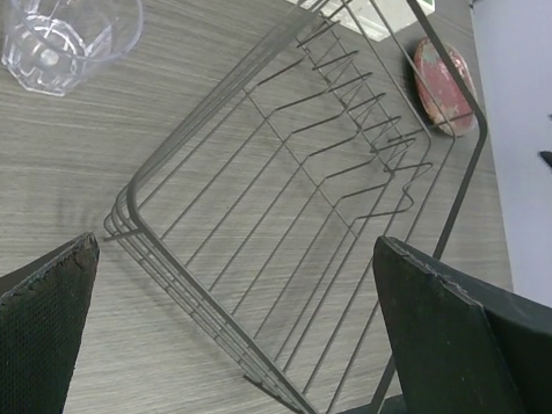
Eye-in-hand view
### Depth of the surface at (297, 371) from the viewer?
Options: 38 inches | 18 inches | 179 inches | 83 inches
18 inches

### Depth of the surface at (404, 40) from the viewer?
Options: 8 inches | 15 inches | 27 inches
27 inches

### Depth of the surface at (549, 290) from the viewer?
Options: 18 inches | 10 inches | 5 inches | 32 inches
32 inches

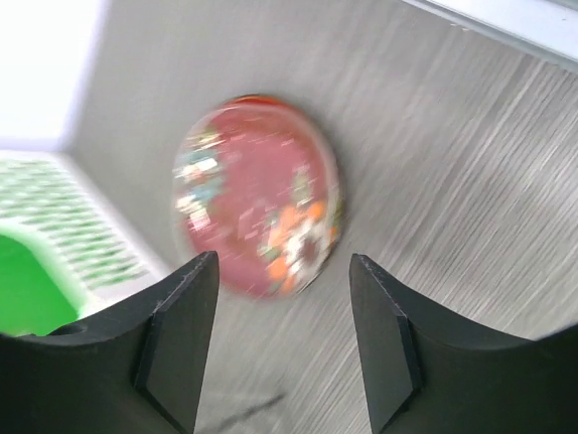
### Depth of the surface at (318, 67) from the viewer?
Options: 8 inches | 11 inches
11 inches

### Depth of the surface at (157, 186) from the viewer?
Options: 2 inches | 8 inches | 15 inches | 5 inches
15 inches

### Depth of the surface at (396, 262) from the viewer?
Options: 10 inches | 15 inches
10 inches

